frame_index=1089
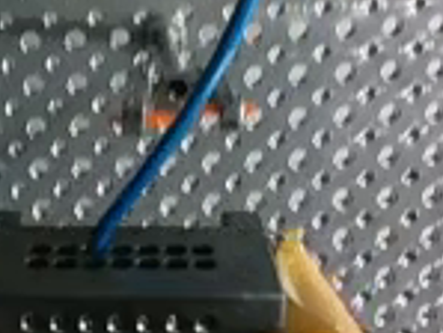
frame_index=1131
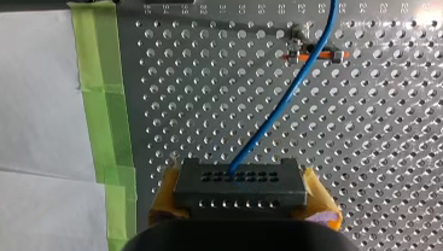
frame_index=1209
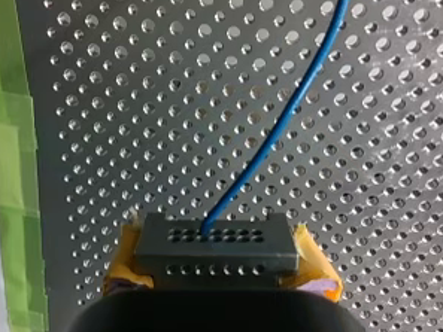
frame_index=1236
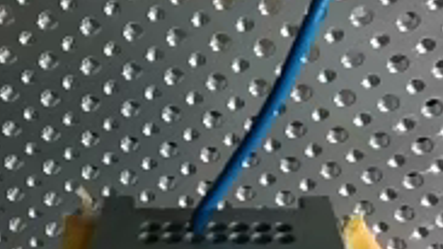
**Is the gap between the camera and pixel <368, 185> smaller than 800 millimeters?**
yes

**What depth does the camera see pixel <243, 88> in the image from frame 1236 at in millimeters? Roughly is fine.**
341

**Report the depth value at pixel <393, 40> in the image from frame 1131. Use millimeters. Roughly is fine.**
363

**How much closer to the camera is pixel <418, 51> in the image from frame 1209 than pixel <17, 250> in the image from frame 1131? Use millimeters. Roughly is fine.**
226

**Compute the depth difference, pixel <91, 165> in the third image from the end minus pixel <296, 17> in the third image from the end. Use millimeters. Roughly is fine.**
89

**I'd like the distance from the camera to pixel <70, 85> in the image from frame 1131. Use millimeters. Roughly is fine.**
427

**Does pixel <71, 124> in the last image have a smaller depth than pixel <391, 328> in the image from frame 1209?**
yes

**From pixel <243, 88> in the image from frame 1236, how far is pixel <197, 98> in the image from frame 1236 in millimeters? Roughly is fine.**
24

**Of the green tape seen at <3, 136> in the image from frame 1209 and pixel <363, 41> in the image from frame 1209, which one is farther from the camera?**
green tape seen at <3, 136> in the image from frame 1209

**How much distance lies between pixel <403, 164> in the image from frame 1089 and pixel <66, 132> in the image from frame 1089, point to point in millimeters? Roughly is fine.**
154

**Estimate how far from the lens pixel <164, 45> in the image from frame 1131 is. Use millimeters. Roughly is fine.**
396

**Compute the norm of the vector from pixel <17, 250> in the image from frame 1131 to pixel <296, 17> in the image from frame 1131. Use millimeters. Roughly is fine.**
498

